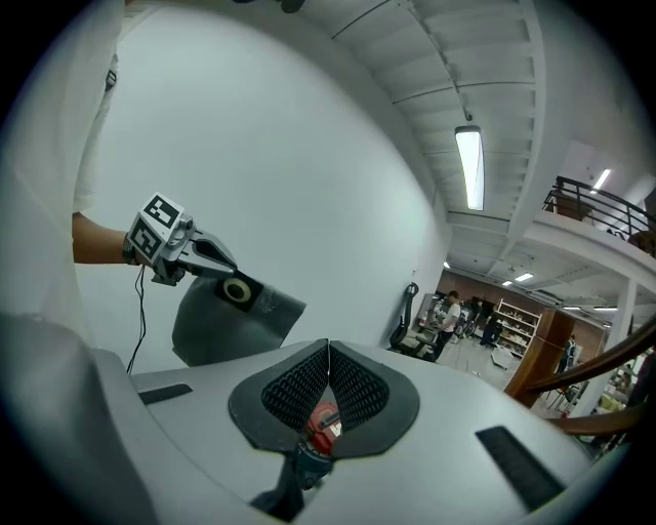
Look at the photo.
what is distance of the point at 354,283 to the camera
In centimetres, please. 113.5 centimetres.
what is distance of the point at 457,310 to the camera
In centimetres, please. 228.6 centimetres.
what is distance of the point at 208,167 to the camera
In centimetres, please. 43.6 centimetres.
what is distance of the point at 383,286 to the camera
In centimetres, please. 143.5 centimetres.
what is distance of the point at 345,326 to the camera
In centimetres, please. 122.5 centimetres.
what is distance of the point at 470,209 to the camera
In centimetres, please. 193.1 centimetres.
